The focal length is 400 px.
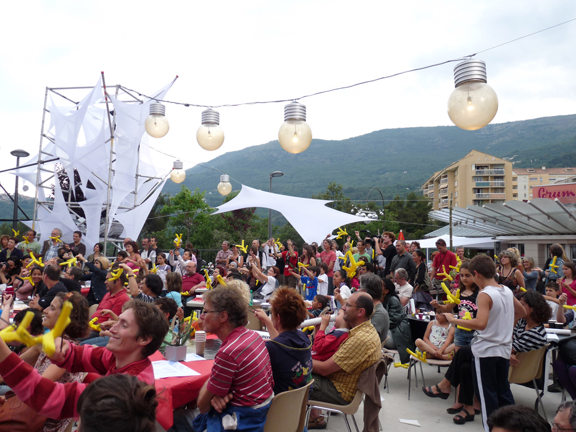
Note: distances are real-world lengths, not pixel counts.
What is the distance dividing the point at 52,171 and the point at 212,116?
10.6 meters

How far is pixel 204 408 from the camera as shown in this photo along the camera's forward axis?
2.23 meters

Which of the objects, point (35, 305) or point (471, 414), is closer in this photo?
point (471, 414)

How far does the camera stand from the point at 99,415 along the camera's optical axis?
1117 millimetres

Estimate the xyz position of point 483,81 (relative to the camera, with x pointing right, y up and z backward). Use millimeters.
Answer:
(1712, 1175, -3488)

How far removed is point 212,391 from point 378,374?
1.50 meters

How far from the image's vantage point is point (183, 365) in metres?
2.88

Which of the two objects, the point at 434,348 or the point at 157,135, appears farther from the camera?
the point at 157,135

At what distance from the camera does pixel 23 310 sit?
312 cm

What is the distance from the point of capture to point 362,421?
379 centimetres

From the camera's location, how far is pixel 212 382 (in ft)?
7.11

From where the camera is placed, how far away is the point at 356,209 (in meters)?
37.8

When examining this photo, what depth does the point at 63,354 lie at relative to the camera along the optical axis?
1794 millimetres

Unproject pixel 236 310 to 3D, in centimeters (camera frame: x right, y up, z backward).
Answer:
(-31, -56, -238)

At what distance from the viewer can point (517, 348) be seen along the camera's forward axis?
150 inches

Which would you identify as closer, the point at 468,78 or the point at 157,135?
the point at 468,78

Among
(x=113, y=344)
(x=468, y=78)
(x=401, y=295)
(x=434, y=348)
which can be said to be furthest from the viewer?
(x=401, y=295)

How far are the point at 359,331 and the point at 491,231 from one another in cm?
2152

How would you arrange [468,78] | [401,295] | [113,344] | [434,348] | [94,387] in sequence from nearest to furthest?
[94,387], [113,344], [468,78], [434,348], [401,295]

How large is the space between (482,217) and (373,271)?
11851 mm

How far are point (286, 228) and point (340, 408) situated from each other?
42.9 m

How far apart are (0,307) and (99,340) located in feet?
6.58

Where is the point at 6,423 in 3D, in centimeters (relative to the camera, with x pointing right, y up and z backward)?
(-135, -99, -191)
